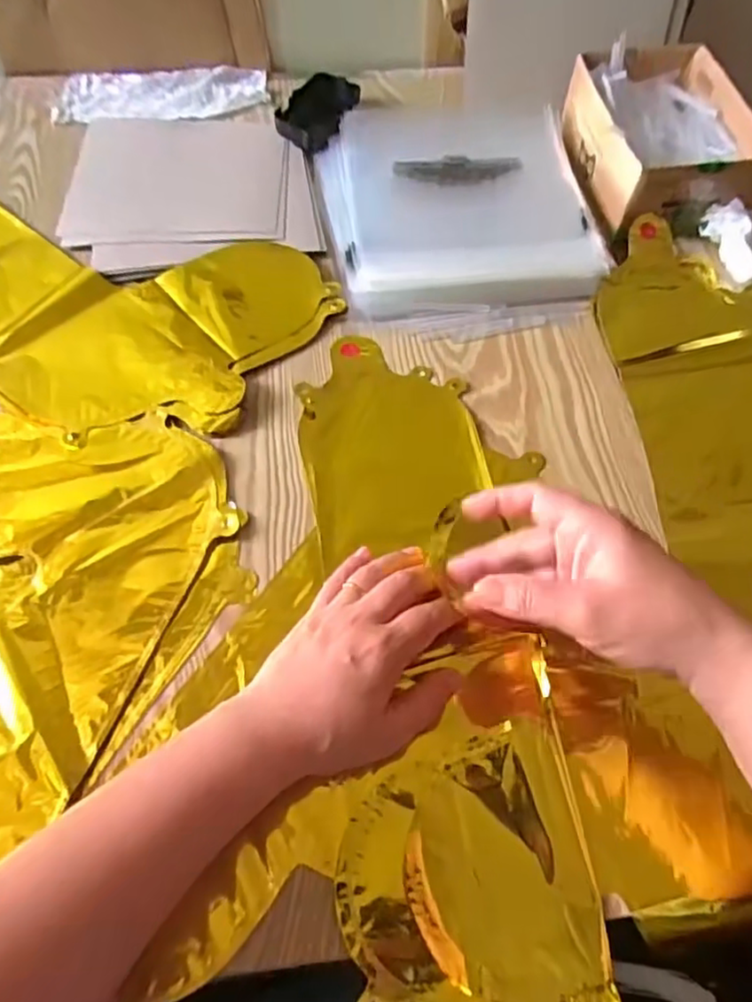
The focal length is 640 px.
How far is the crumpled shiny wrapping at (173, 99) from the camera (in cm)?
69.2
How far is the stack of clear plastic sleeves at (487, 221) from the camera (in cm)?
58.3
